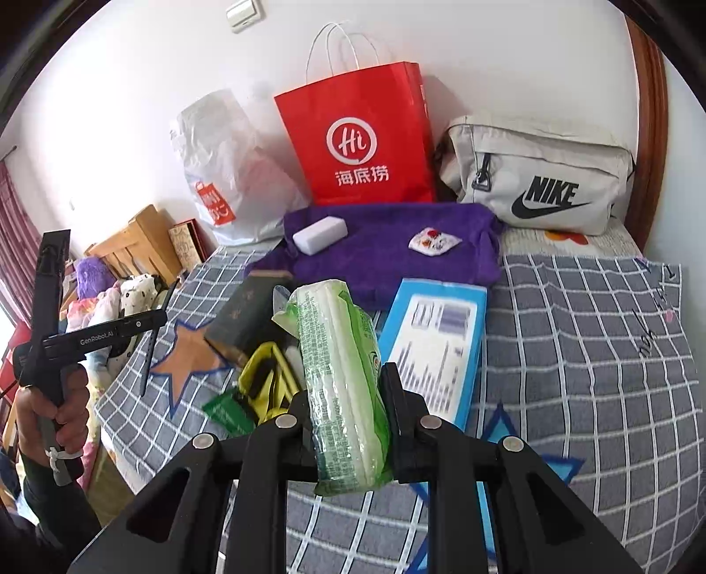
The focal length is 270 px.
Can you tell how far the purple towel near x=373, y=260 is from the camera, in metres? 0.40
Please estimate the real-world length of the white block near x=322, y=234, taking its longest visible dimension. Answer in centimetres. 9
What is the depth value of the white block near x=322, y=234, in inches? 17
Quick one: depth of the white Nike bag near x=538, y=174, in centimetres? 31
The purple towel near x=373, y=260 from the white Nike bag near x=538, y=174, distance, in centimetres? 29
